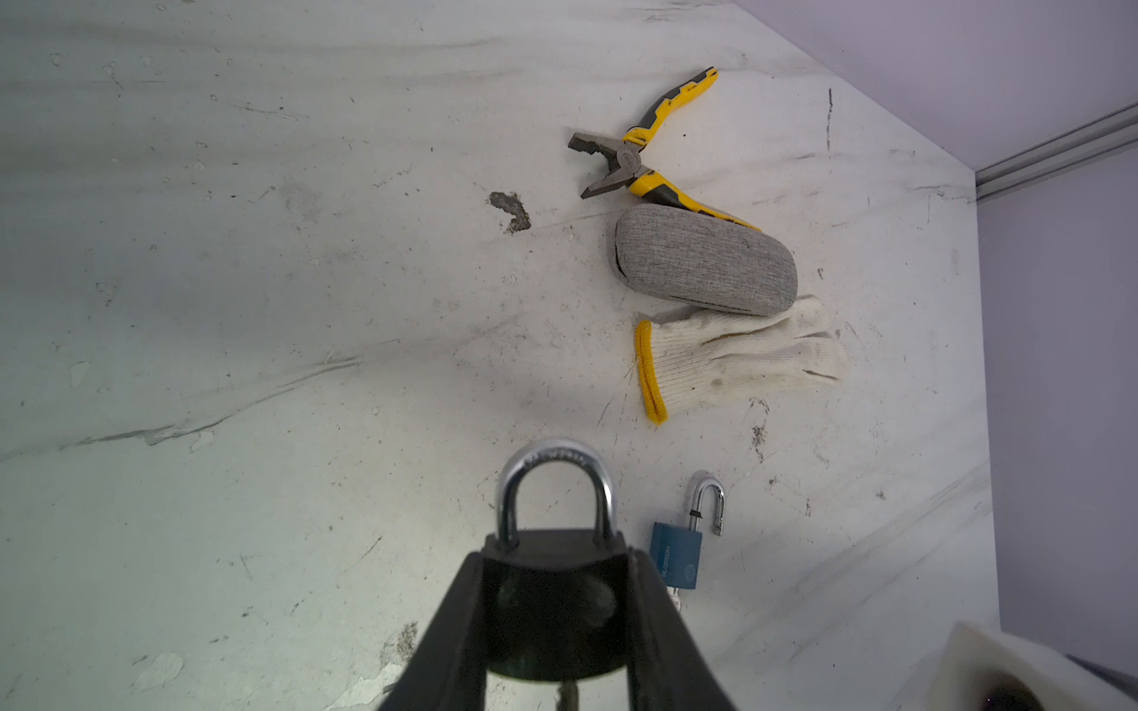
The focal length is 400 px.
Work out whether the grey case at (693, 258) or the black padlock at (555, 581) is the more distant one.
My answer is the grey case.
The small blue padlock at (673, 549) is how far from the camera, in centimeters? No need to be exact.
The camera is 27 centimeters from the small blue padlock at (673, 549).
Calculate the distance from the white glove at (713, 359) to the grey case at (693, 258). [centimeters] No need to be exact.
Looks like 7 centimeters.
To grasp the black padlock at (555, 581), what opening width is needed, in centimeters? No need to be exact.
About 3 centimeters across.
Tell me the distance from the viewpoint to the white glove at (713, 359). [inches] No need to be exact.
It's about 12 inches away.
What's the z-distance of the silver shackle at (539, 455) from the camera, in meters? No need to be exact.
Estimated at 0.09 meters.
